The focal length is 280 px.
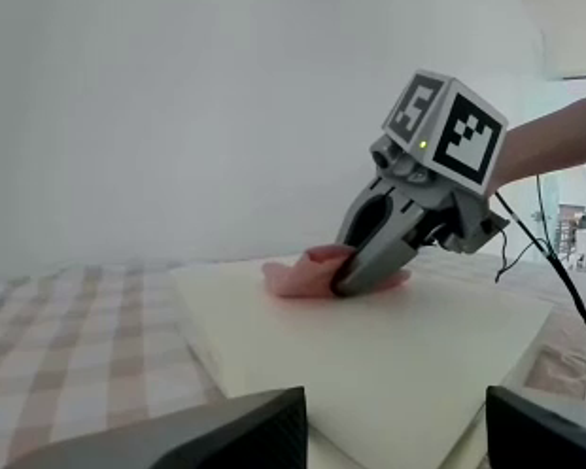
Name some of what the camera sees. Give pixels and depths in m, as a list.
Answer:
- cloth (299, 273): 0.234 m

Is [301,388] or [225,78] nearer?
[301,388]

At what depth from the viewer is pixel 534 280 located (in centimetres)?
46.9

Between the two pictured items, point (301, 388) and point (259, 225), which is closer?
point (301, 388)

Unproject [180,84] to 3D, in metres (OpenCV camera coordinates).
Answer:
(-0.239, -0.293, 0.563)

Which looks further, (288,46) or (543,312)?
(288,46)

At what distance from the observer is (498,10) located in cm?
91.9

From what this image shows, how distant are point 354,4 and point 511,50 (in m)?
1.02

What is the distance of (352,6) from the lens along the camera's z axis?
0.66 metres

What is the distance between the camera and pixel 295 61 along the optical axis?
642 millimetres

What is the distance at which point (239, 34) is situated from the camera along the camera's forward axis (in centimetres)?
58.1

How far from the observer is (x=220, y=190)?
635mm

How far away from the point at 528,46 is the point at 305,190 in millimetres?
1637

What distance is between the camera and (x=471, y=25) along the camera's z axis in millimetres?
860

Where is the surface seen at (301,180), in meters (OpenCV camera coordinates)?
(0.018, -0.131, 0.706)

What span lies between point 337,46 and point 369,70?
0.12 metres

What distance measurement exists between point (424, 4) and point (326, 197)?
758 millimetres

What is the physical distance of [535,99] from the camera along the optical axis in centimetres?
119.7
